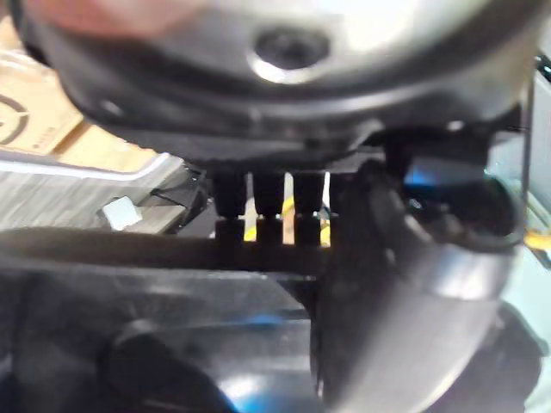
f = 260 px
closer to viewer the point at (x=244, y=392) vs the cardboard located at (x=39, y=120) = point at (x=244, y=392)
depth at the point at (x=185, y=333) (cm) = 8.0
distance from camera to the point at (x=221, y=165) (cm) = 7.2
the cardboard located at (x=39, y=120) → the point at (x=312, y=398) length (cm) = 43.5
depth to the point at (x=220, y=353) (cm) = 8.0
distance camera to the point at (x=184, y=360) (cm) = 8.0
